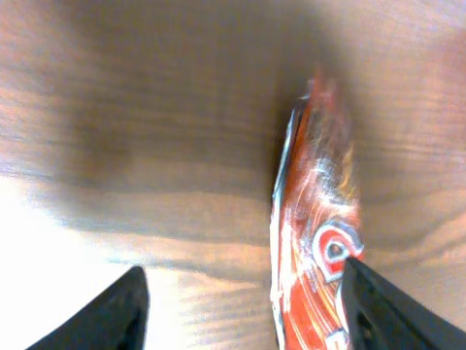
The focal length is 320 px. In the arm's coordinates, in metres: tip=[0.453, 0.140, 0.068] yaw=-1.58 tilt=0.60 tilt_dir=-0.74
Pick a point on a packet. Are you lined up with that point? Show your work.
Packet: at (316, 222)
Spot straight below the gripper: (177, 242)
Gap right in the image ≈ 0.062 m
Gap up in the image ≈ 0.012 m
Image right, in the arm's axes = (cos(yaw), sin(yaw)) = (cos(-1.58), sin(-1.58)) = (-0.009, -1.000)
Image up, in the arm's axes = (-sin(yaw), cos(yaw)) = (1.000, -0.009)
Move = gap right × image right + gap up × image up = 0.062 × (-0.009, -1.000) + 0.012 × (1.000, -0.009) = (0.011, -0.062) m
Target = tip + move = (0.453, 0.140) + (0.011, -0.062) = (0.464, 0.078) m
Length of the move = √(0.011² + (-0.062)²) = 0.063 m
Lined up (within 0.02 m)? 0.063 ≥ 0.02, so no
